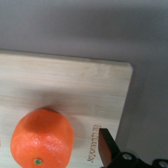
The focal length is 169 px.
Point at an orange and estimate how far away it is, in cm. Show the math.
Location: (43, 140)
Edge pixels: (12, 134), (72, 149)
Size in the image = √((72 - 12)² + (149 - 134)²) = 62 px
True size ≈ 6.9 cm
Depth = focal length · true size / size in the image = 169 · 6.9 / 62 = 18.8 cm
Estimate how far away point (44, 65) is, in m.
0.196
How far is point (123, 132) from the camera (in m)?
0.235
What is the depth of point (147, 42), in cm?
18.5
